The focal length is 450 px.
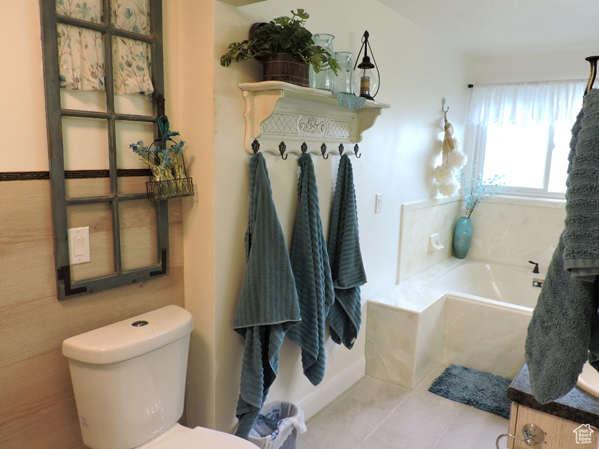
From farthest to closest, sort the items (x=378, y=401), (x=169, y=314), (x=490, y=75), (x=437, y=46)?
(x=490, y=75), (x=437, y=46), (x=378, y=401), (x=169, y=314)

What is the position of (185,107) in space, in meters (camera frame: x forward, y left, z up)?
(1.65, 0.42, 0.43)

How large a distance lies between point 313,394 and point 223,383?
0.71 meters

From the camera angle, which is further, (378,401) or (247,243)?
(378,401)

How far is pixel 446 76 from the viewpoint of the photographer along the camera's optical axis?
3.33 meters

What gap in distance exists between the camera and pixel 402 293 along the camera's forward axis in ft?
9.36

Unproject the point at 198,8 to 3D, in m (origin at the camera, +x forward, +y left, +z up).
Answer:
(1.55, 0.35, 0.75)

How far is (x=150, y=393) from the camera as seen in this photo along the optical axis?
4.70 ft

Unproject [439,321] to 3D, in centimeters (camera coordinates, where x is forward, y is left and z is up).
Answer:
(286, -90, -62)

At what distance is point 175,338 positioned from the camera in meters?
1.49

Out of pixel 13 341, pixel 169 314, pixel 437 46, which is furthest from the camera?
pixel 437 46

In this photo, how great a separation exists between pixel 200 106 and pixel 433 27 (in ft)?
6.38

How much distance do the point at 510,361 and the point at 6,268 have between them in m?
2.69

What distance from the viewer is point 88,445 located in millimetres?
1405

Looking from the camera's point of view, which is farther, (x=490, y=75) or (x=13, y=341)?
(x=490, y=75)

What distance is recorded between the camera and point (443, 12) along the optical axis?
2.54 meters

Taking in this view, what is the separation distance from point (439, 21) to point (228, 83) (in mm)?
1727

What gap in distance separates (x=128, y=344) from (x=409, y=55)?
7.70 ft

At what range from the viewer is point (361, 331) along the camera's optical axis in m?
2.69

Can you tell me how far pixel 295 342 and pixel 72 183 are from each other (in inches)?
43.5

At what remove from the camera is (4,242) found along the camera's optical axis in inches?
48.8

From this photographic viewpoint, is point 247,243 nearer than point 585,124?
No

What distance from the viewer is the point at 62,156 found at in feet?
4.30
